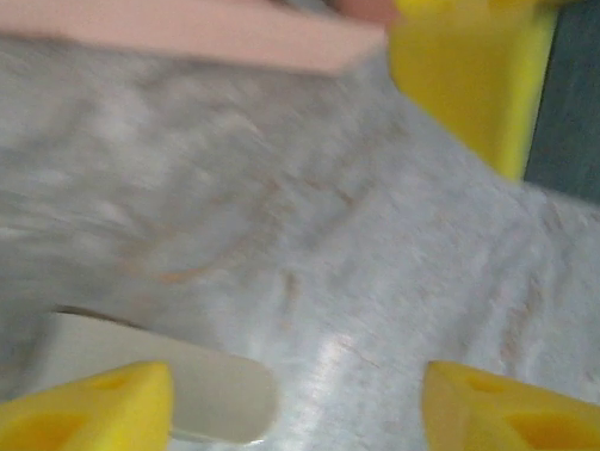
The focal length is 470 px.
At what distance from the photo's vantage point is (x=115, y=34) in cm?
16.0

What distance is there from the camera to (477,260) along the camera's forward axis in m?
0.233

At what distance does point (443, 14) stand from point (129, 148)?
0.378ft

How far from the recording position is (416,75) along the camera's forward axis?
0.101m

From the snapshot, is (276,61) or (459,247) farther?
(459,247)

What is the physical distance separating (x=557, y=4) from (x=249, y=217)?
0.412 ft

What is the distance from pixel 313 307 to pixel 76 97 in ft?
0.379

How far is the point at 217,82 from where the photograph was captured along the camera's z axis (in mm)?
188

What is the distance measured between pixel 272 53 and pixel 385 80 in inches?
2.82

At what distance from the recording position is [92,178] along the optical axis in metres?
0.156

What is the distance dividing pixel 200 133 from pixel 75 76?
4.8 cm

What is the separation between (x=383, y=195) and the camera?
8.45 inches

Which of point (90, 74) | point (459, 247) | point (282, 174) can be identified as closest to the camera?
point (90, 74)

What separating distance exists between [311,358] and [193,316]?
0.158 feet

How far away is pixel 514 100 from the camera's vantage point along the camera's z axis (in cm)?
8.4

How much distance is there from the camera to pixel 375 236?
20.6 centimetres

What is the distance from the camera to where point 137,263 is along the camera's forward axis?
0.157m

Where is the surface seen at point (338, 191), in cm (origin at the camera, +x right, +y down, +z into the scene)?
(1.6, -1.5, 20.3)

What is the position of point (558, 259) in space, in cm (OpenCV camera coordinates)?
(14.4, 1.9, 26.3)

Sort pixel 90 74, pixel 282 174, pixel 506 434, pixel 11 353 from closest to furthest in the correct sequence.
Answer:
1. pixel 506 434
2. pixel 11 353
3. pixel 90 74
4. pixel 282 174

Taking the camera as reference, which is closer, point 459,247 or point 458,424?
point 458,424

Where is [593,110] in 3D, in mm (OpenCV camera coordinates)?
(51, -20, 81)
